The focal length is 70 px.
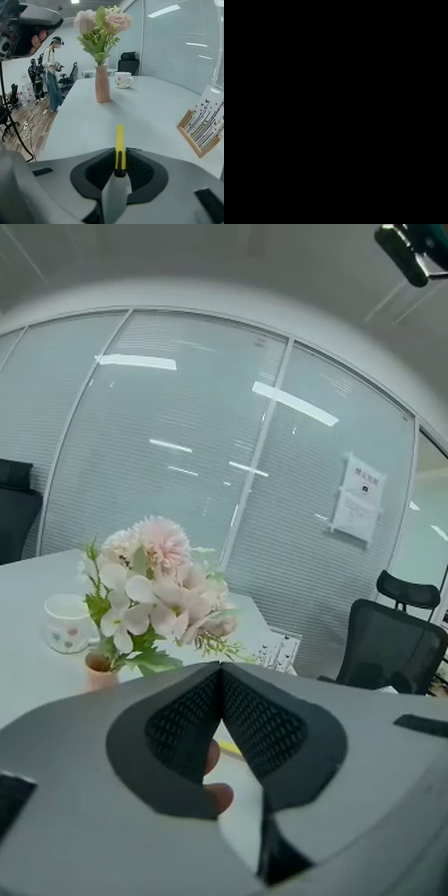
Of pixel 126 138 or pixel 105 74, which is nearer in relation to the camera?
pixel 126 138

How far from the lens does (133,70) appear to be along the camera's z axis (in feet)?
3.92

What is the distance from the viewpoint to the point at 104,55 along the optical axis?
15.9 centimetres

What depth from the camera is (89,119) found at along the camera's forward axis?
7.97 inches

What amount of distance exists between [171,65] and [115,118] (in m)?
0.96

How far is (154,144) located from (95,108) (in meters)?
0.20

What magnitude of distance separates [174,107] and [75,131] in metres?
0.35

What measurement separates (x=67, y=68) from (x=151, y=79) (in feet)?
11.11

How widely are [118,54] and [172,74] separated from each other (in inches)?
68.95

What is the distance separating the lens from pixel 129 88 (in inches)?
16.65

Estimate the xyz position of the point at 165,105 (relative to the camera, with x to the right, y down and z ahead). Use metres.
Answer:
(0.218, -0.028, 0.254)

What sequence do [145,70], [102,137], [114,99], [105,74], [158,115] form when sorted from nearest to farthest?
1. [102,137]
2. [158,115]
3. [105,74]
4. [114,99]
5. [145,70]

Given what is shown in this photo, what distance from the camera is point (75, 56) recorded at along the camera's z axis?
2.45m

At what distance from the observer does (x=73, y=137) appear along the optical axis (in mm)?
153

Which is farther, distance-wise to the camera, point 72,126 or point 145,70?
point 145,70

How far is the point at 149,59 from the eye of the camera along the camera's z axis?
0.89m

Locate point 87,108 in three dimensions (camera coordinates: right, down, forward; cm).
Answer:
(-8.7, -1.4, 25.3)

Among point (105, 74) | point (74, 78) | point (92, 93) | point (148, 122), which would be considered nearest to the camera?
point (148, 122)

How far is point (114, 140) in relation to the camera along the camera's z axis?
0.471ft

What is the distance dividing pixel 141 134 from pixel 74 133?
15.2 cm

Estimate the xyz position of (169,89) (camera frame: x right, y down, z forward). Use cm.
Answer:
(43.1, -17.0, 43.9)

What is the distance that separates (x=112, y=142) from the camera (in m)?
0.14

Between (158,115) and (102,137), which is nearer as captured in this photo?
(102,137)
